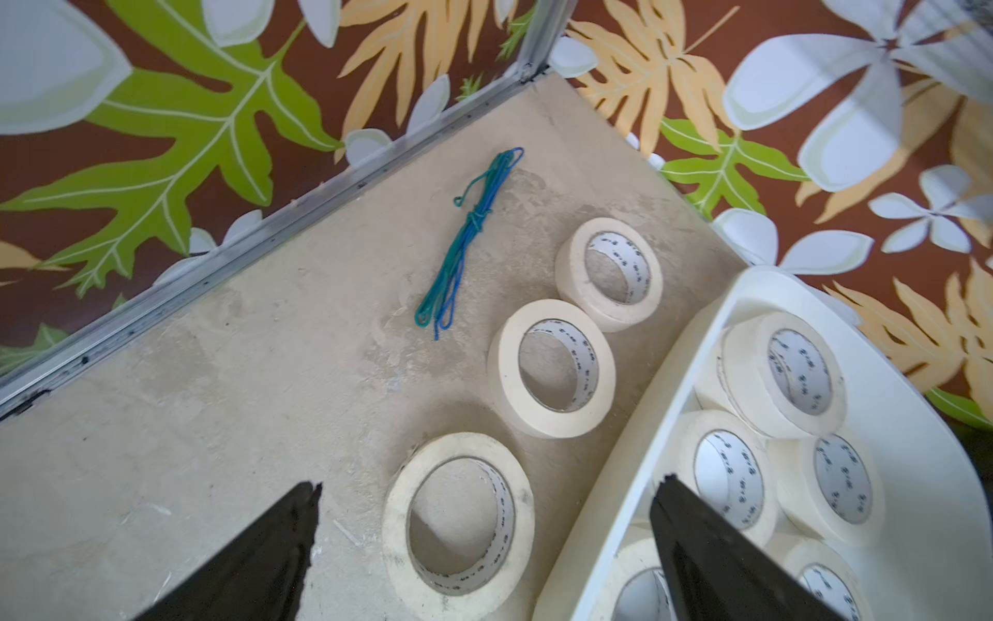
Input: Assuming the lens faces north, is the larger-looking roll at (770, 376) west or east of the art tape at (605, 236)?
Output: east
Input: Which side should I shove the larger-looking roll from, left or right, so it slides out of the frame across the closer side edge?
Output: left
